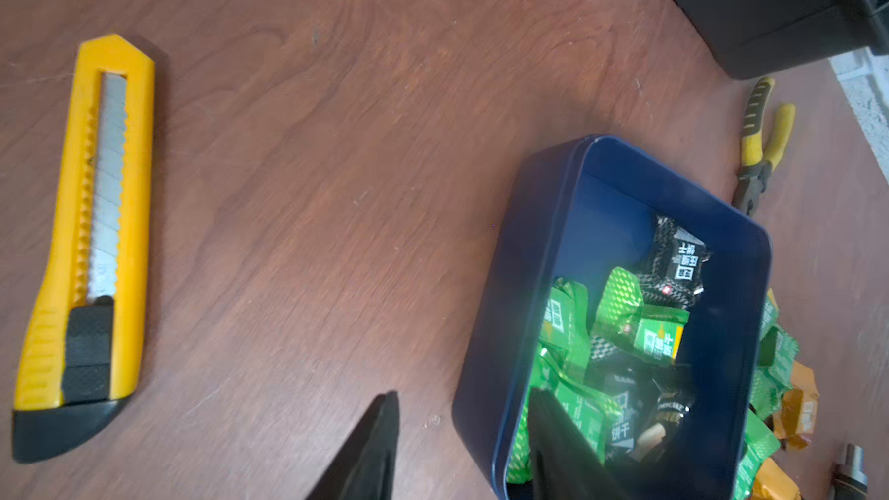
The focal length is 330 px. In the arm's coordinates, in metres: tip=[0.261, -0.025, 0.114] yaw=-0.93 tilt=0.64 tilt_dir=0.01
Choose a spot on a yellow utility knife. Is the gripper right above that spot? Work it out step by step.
Yellow utility knife: pixel (80, 359)
Going straight down, the gripper lands at: (394, 312)
Error right in the picture: about -0.125 m
Error up in the picture: about -0.002 m
Picture right, in the arm's axes = (cos(yaw), sin(yaw)) = (cos(-0.93), sin(-0.93)) = (0.598, -0.802)
Picture up, in the arm's axes = (-sin(yaw), cos(yaw)) = (0.802, 0.598)
Move = error right * picture right + error up * picture up = -0.125 * (0.598, -0.802) + (-0.002) * (0.802, 0.598) = (-0.076, 0.099) m
Target = tip + move = (0.261, -0.025) + (-0.076, 0.099) = (0.185, 0.074) m
Length of the move = sqrt((-0.076)^2 + 0.099^2) = 0.125 m
Lined up (within 0.02 m)? 0.125 >= 0.02, so no
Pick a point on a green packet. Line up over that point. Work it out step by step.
Green packet: pixel (761, 442)
Going straight down, the gripper lands at: (394, 312)
Error right in the picture: about 0.336 m
Error up in the picture: about -0.140 m
Picture right, in the arm's axes = (cos(yaw), sin(yaw)) = (cos(-0.93), sin(-0.93)) = (0.598, -0.802)
Picture up, in the arm's axes = (-sin(yaw), cos(yaw)) = (0.802, 0.598)
Move = error right * picture right + error up * picture up = 0.336 * (0.598, -0.802) + (-0.140) * (0.802, 0.598) = (0.089, -0.353) m
Target = tip + move = (0.261, -0.025) + (0.089, -0.353) = (0.350, -0.378) m
Length of the move = sqrt(0.089^2 + (-0.353)^2) = 0.364 m
Already lined up (within 0.02 m)? 0.364 >= 0.02, so no
